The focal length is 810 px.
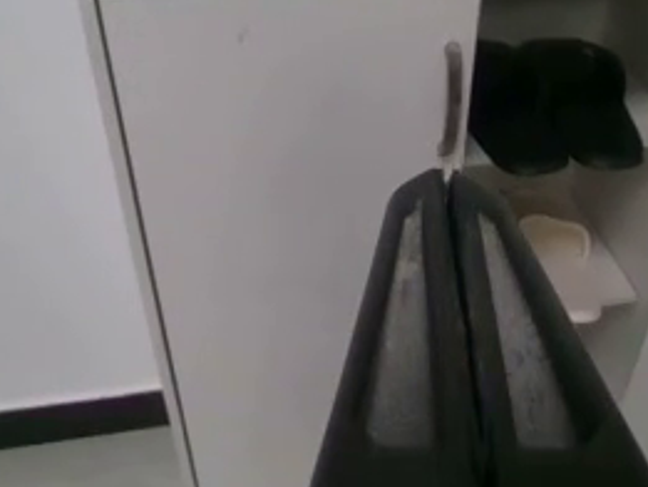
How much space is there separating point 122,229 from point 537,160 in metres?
0.46

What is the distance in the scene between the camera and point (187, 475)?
74.8cm

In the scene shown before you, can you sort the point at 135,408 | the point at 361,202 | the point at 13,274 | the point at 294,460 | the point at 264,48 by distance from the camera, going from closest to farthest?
the point at 264,48, the point at 361,202, the point at 294,460, the point at 13,274, the point at 135,408

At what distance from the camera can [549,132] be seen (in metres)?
0.67

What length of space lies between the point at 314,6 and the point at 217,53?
0.208 ft

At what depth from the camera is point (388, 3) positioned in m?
0.48

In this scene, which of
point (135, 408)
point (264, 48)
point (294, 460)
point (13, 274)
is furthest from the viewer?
point (135, 408)

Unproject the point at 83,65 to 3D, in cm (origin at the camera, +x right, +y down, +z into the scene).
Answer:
(-21.9, -16.3, 76.5)

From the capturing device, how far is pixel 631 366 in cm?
79.1

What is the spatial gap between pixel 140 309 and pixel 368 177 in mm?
489

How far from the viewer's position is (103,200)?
0.86 m

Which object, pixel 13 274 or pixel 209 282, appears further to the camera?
pixel 13 274

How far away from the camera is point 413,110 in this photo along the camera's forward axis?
21.19 inches

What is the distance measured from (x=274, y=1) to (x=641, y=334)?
49.5 centimetres

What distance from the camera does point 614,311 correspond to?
2.793 ft

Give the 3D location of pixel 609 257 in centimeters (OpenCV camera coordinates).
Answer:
(30.3, 1.5, 84.9)

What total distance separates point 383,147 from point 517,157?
0.472ft

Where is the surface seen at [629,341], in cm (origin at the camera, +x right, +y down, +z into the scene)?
(30.6, 9.8, 80.2)

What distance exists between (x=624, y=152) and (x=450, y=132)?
18.5 cm

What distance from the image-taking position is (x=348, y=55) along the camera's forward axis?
50.3cm

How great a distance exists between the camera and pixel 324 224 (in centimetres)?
58.9

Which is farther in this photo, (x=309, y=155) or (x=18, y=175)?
(x=18, y=175)
